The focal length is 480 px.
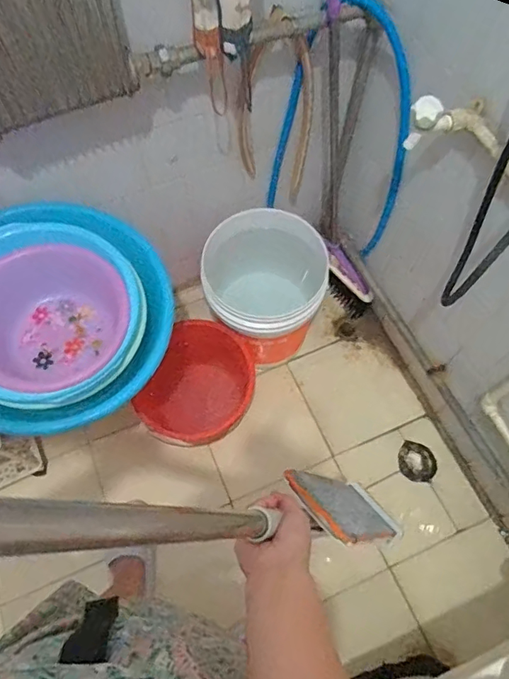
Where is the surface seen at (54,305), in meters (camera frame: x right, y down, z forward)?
(-0.399, -0.067, 0.955)

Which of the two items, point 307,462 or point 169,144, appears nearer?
point 169,144

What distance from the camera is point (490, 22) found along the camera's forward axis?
2.906 feet

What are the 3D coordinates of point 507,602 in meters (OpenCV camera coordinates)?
(0.614, 0.639, 1.162)

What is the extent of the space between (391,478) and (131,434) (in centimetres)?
71.2

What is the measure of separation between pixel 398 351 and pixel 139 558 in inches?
34.84

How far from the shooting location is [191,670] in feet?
1.172

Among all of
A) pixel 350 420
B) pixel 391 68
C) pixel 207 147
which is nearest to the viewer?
pixel 391 68

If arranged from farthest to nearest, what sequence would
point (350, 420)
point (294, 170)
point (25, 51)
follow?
point (350, 420) → point (294, 170) → point (25, 51)

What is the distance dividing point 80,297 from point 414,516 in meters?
1.004

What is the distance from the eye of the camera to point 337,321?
1466mm

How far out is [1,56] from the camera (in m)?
0.661

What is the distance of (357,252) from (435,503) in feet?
2.325

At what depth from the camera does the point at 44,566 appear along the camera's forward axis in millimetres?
1132

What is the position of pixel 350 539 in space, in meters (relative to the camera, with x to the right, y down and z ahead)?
(0.119, 0.249, 0.592)

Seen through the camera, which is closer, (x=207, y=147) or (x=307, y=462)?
(x=207, y=147)

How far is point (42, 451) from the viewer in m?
1.243

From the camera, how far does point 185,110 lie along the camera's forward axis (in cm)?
98.2

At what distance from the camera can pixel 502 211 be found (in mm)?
801

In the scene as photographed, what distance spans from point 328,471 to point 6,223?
3.127 ft

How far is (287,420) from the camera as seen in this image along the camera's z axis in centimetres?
134.8

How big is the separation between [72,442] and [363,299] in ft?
2.960

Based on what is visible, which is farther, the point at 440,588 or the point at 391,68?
the point at 440,588
